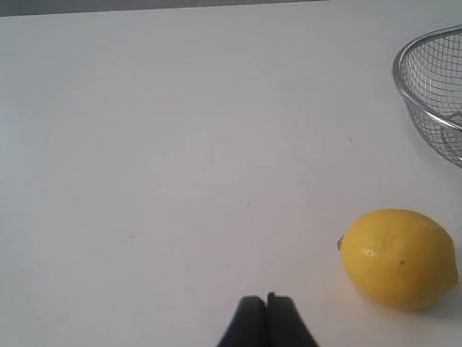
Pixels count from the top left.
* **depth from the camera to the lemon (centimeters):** 23.7
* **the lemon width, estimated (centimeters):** 5.7
